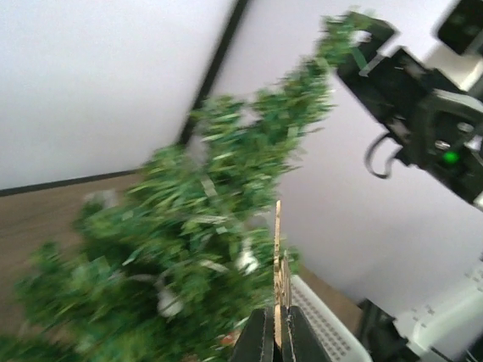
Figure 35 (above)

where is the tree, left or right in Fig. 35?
left
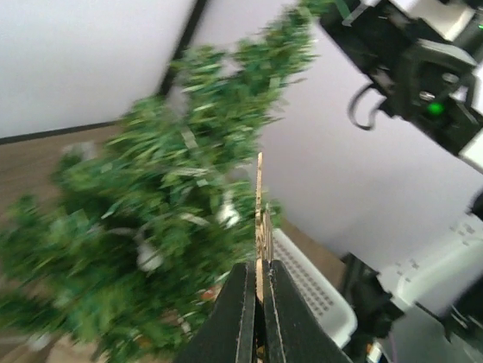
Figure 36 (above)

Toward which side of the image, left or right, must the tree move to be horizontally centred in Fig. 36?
right
